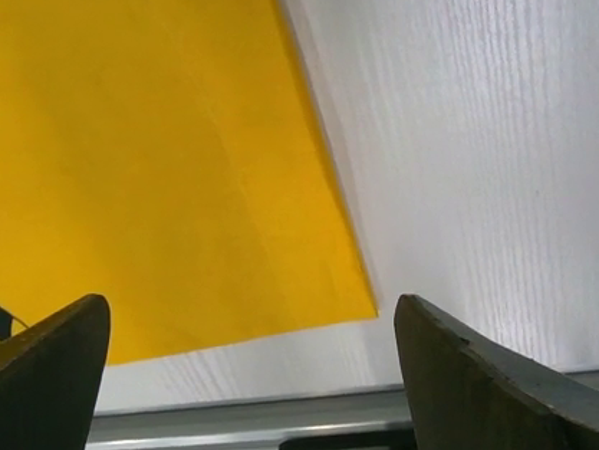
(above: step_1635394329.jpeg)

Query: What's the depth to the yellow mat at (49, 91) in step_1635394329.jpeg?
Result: 23 centimetres
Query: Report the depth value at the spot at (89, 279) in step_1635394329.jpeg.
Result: 29 centimetres
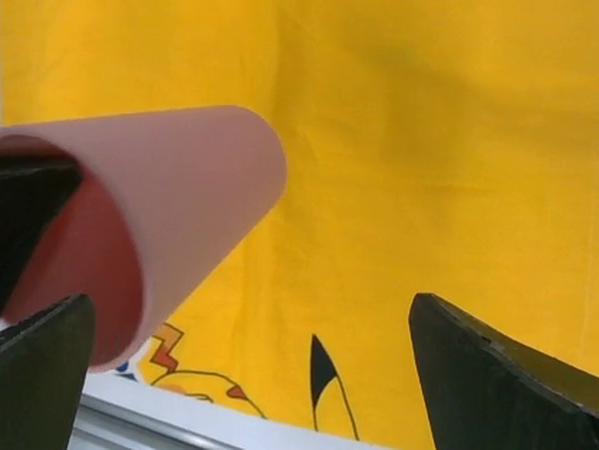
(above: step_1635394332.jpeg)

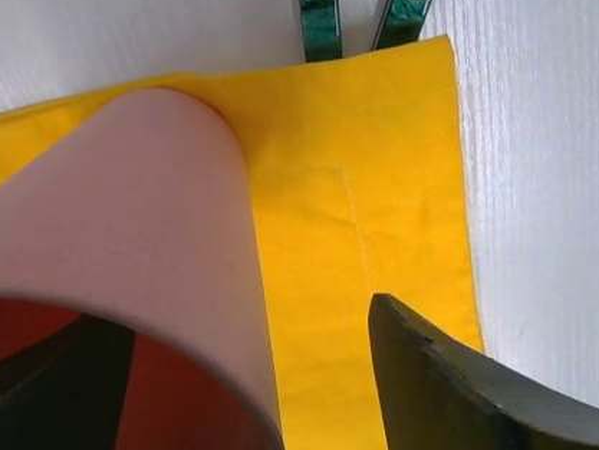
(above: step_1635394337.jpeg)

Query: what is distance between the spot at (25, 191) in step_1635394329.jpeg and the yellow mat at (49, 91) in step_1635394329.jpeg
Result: 6 centimetres
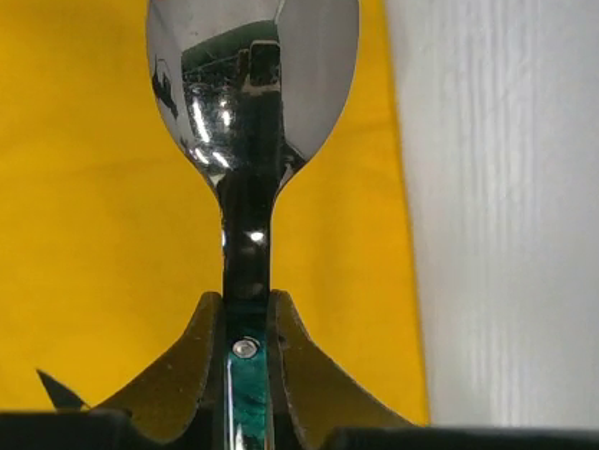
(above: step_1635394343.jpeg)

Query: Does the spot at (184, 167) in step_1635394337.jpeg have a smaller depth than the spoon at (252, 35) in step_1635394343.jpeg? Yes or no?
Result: No
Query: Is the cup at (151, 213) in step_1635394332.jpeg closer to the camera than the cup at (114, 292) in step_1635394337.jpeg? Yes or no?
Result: No
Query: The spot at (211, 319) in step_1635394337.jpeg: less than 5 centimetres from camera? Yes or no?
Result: No
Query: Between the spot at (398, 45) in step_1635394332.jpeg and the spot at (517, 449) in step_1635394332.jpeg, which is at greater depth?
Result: The spot at (398, 45) in step_1635394332.jpeg
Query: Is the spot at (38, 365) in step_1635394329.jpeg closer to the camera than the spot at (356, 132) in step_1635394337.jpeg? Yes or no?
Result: Yes
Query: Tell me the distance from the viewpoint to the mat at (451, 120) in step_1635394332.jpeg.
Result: 37 centimetres
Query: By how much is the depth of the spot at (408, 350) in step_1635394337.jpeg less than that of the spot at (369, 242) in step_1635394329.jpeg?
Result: 15 centimetres
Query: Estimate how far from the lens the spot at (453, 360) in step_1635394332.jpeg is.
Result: 12 centimetres
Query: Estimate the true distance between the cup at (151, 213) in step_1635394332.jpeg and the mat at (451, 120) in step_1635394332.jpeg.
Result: 25 centimetres
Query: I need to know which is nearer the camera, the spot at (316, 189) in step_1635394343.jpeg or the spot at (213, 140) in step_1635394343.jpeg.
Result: The spot at (213, 140) in step_1635394343.jpeg
